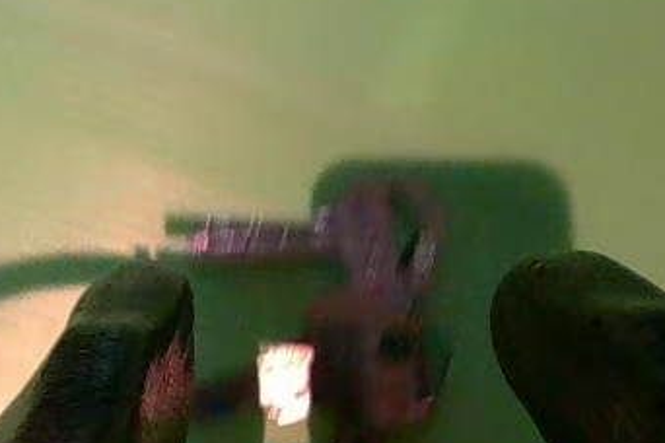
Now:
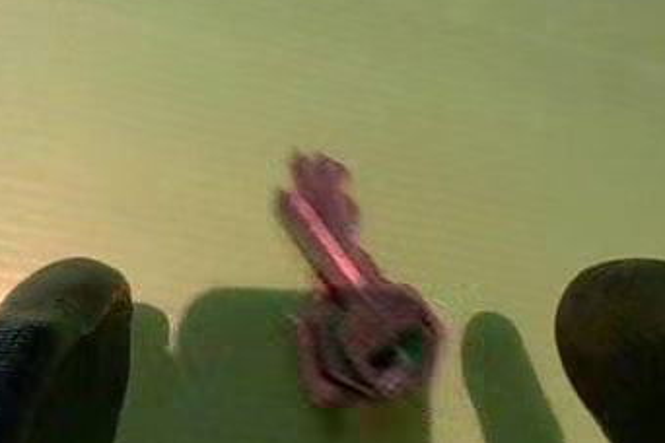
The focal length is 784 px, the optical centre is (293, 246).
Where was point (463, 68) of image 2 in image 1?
out of view
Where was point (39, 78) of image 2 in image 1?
hidden
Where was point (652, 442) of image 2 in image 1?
on the gripper
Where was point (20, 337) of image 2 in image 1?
on the gripper
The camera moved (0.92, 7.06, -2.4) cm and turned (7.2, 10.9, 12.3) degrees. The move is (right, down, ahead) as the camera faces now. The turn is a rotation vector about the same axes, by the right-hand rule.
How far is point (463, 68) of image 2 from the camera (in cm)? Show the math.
Same point in image 1: out of view, so can't triangulate
Depth ≈ 16.9 cm
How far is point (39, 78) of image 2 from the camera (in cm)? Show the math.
Same point in image 1: hidden, so can't triangulate
Depth ≈ 14.4 cm
